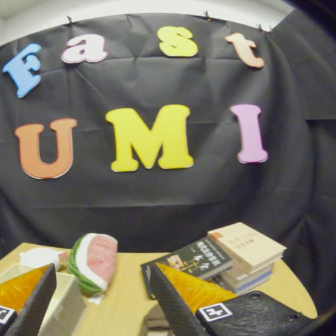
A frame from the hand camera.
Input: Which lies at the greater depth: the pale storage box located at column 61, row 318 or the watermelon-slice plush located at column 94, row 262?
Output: The watermelon-slice plush
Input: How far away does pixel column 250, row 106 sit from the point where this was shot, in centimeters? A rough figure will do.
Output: 83 cm
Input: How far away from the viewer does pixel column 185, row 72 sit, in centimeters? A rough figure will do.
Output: 80 cm
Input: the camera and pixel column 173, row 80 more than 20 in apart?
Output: Yes
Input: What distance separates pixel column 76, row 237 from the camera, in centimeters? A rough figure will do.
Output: 79 cm
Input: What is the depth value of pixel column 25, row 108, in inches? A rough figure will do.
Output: 29 in
